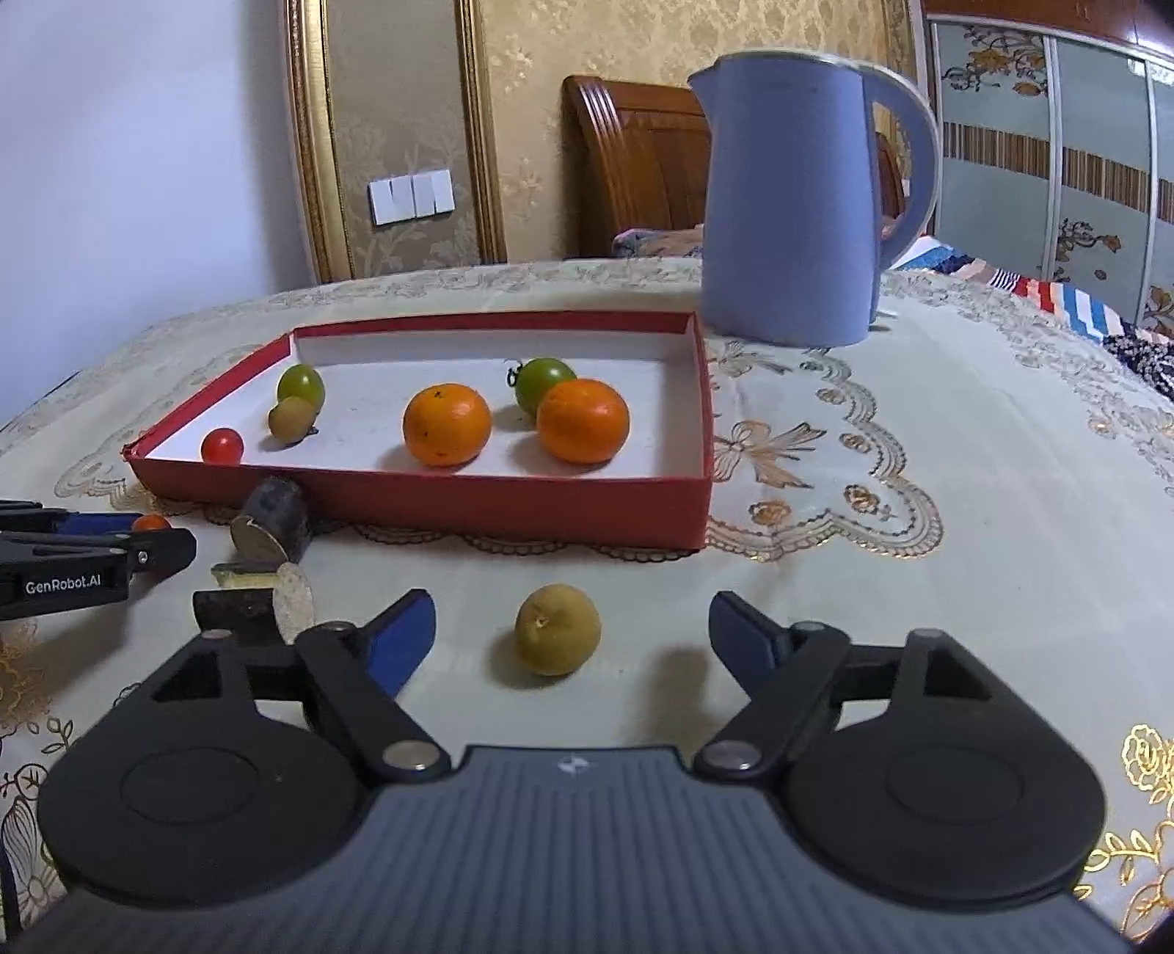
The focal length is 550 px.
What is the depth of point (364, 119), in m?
0.835
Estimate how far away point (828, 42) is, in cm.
150.4
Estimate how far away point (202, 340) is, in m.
0.558
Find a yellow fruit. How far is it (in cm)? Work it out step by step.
Position in the image: (557, 629)
Endpoints: (558, 583), (558, 678)
Span in the image = 678 - 583 = 95 px
Real span ≈ 2.9 cm
Distance from the camera = focal length * real span / span in the image = 550 * 2.9 / 95 = 16.8 cm
